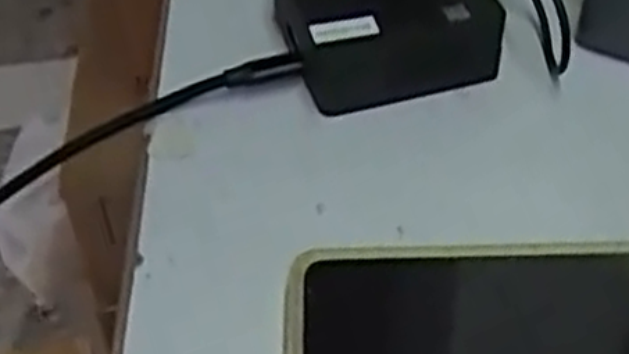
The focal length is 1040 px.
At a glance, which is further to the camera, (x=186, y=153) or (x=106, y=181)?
(x=106, y=181)

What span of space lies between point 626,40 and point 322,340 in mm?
202

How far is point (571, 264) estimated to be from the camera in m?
0.34

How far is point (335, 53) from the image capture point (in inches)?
15.93

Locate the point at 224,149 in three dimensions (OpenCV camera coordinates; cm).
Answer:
(-3.4, -1.1, 40.2)

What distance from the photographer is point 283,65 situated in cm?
41.3

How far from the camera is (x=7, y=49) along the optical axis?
1.73 metres

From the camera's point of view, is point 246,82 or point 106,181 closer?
point 246,82

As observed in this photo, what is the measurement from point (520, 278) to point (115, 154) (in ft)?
1.86

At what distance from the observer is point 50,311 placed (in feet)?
4.24

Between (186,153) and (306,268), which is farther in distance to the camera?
(186,153)

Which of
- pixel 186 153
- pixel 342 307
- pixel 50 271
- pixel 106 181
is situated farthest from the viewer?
pixel 50 271

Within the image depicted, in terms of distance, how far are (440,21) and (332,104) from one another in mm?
54

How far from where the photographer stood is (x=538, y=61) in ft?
1.41

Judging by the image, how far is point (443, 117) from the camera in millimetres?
427

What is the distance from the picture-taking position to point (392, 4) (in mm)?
406

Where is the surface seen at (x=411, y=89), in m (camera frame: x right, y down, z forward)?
(0.039, -0.035, 0.417)

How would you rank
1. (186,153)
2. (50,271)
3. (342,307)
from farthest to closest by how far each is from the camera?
1. (50,271)
2. (186,153)
3. (342,307)

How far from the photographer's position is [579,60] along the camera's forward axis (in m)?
0.43

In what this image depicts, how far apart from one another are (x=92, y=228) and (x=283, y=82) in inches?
21.19

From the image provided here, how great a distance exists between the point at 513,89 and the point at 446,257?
10.8cm

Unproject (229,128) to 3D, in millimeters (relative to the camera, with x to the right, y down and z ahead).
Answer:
(-33, -19, 408)
